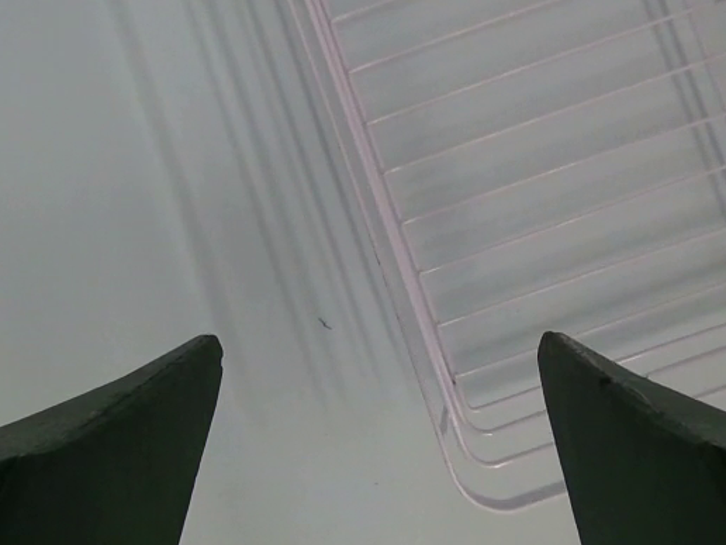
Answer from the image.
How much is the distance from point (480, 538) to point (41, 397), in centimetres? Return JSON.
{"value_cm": 27.8}
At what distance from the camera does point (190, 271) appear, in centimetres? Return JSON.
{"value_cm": 33.5}
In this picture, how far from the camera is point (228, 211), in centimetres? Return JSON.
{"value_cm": 33.5}
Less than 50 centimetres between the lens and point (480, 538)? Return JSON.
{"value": true}
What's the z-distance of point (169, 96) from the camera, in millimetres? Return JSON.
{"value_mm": 339}
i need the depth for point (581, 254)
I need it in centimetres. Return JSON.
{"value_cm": 32.3}
